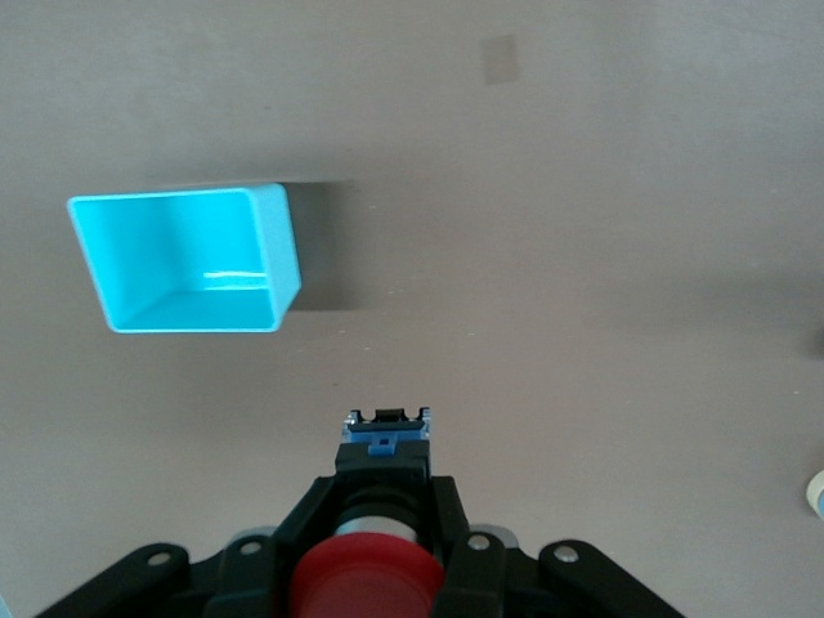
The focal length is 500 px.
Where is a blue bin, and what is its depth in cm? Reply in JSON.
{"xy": [188, 258], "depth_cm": 44.1}
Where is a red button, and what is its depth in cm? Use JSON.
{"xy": [366, 582], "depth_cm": 11.2}
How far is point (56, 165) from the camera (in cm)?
42.2
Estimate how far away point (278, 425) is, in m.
0.50
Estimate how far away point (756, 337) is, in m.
0.40
